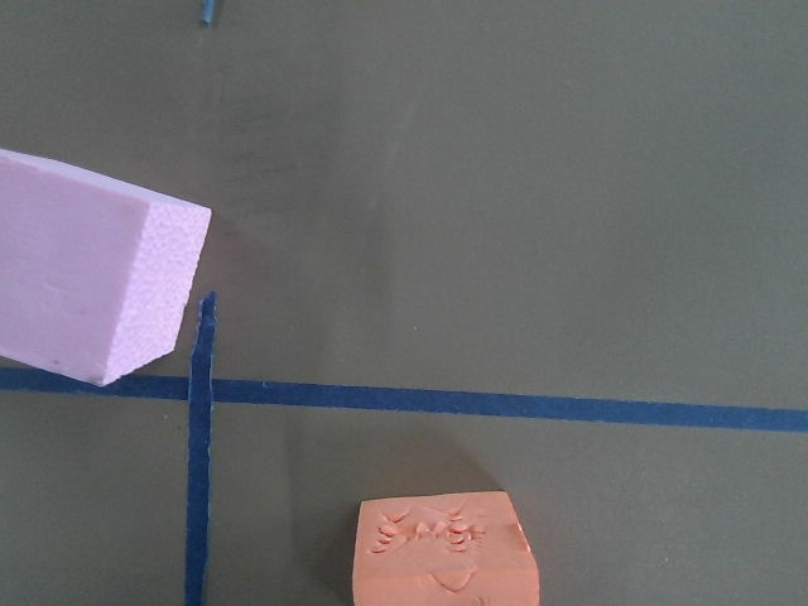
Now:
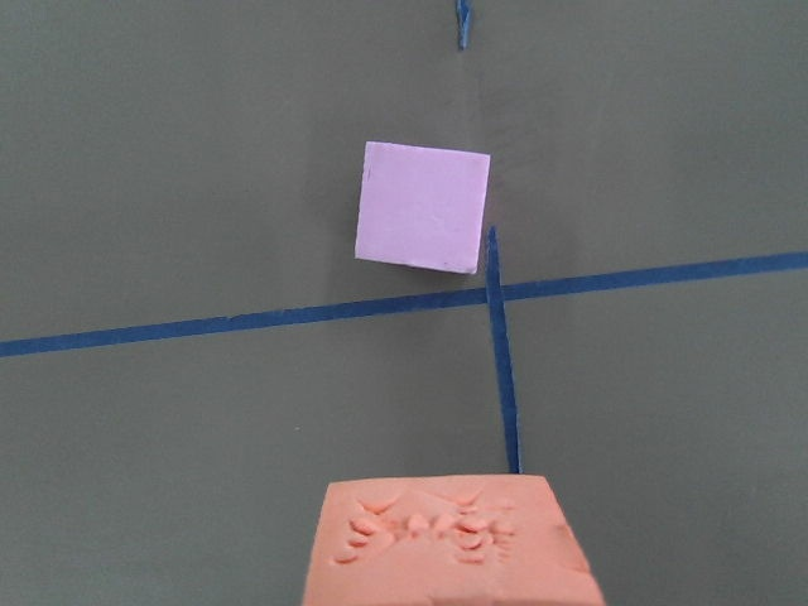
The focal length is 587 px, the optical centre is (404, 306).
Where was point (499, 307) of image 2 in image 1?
[203, 409]
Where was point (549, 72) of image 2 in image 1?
[326, 88]
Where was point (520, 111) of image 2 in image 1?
[276, 135]
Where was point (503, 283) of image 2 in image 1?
[214, 376]
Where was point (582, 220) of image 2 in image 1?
[340, 308]
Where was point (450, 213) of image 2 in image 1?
[75, 283]
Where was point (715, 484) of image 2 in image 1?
out of view
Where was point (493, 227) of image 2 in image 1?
[212, 294]
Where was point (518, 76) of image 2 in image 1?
[280, 82]
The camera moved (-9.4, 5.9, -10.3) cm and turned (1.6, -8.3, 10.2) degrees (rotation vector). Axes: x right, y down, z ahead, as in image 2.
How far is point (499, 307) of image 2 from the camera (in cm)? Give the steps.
In image 1: (203, 409)
Lens distortion: small
With the camera's turn undone = (203, 409) rotated by (-1.6, 8.3, -10.2) degrees = (315, 448)
Shift in x = 315 − 499 = -184 px
Pixels from centre = 315 − 404 = -89 px
Depth = (focal length × move right − pixels from centre × move ahead) / shift = (587 × (-9.4) − (-89) × (-10.3)) / (-184) = (-5517.8 − 916.7) / (-184) = -6434.5 / (-184) = 35.0 cm
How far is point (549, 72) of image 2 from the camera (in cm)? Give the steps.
In image 1: (326, 88)
Lens distortion: small
With the camera's turn undone = (326, 88) rotated by (-1.6, 8.3, -10.2) degrees = (376, 118)
Shift in x = 376 − 549 = -173 px
Pixels from centre = 376 − 404 = -28 px
Depth = (focal length × move right − pixels from centre × move ahead) / shift = (587 × (-9.4) − (-28) × (-10.3)) / (-173) = (-5517.8 − 288.4) / (-173) = -5806.2 / (-173) = 33.6 cm
